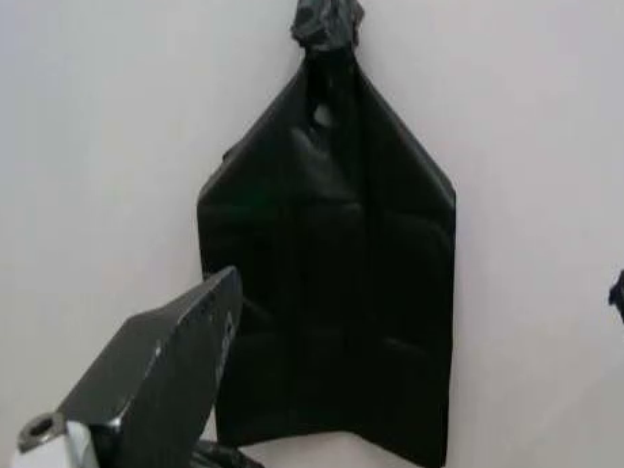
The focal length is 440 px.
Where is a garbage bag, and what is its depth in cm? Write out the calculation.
Position in the image: (327, 206)
Endpoints: (198, 217), (454, 226)
Size in pixels = √((454 − 198)² + (226 − 217)²) = 256 px
Actual size ≈ 28.7 cm
Distance = focal length × actual size / size in pixels = 440 × 28.7 / 256 = 49.3 cm
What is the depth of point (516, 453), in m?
0.570
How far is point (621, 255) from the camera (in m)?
0.502
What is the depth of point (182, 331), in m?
0.088
